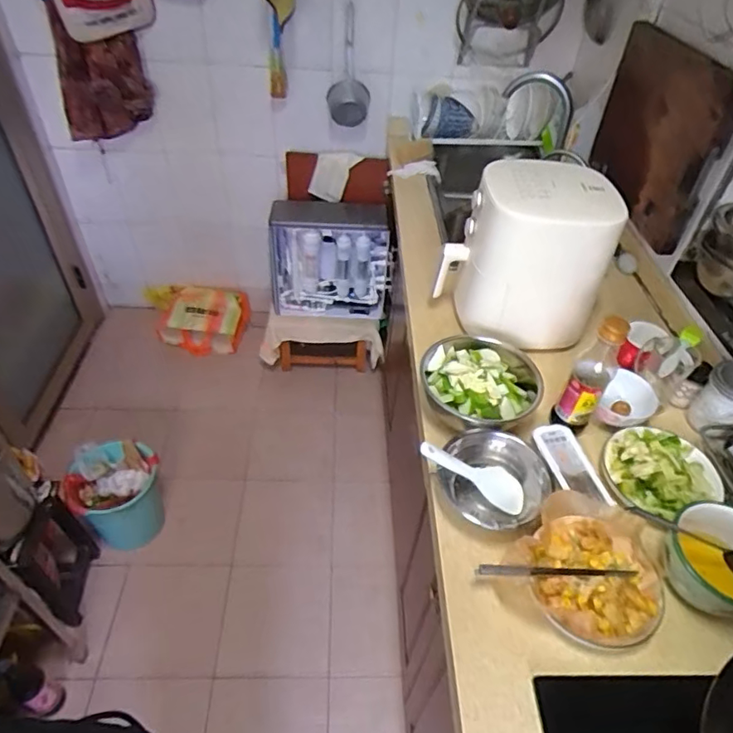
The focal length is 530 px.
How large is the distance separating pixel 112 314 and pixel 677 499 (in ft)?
6.68

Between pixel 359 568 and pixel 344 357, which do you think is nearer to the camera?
pixel 359 568

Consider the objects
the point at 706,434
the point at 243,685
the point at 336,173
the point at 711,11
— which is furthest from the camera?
the point at 336,173

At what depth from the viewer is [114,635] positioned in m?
1.33

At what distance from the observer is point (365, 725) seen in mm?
1240

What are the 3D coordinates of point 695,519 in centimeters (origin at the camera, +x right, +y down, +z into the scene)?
(46.1, 21.4, 74.2)

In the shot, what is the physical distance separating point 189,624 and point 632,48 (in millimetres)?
1823

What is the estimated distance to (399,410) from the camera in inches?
70.97

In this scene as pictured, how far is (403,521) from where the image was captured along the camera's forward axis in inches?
60.39

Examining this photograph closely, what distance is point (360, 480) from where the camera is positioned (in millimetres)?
1677

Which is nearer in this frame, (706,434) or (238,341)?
(706,434)

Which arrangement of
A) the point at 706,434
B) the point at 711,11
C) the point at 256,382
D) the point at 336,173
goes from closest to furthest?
the point at 706,434, the point at 711,11, the point at 336,173, the point at 256,382

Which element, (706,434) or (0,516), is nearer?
(706,434)

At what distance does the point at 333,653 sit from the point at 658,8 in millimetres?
1732

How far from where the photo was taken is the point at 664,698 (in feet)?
2.06

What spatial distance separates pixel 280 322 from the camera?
1875 millimetres

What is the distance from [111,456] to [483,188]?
116.7 centimetres

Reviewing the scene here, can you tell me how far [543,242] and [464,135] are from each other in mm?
881

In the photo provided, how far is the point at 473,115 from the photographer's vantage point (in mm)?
1571

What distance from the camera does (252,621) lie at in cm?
140.1

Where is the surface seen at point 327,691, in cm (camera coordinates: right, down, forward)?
(-9.4, 79.2, 128.9)

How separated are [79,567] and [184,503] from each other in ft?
1.09

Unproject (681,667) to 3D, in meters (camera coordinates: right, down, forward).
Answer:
(0.393, 0.376, 0.662)
